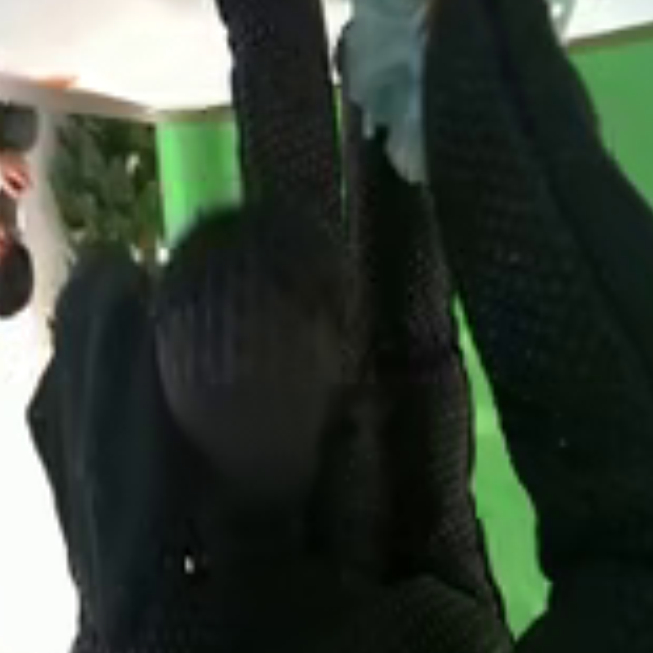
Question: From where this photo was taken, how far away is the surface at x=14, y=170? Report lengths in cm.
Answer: Somewhere near 179.2 cm.

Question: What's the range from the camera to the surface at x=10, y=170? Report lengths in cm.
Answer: It's 177.7 cm away.

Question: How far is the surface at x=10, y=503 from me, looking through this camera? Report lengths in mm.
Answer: About 2612 mm from the camera.

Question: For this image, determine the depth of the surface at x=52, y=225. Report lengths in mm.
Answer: About 2540 mm.

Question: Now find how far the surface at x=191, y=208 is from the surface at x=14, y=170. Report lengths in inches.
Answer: Around 41.7 in.

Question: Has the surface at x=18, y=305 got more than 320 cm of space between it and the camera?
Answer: No.

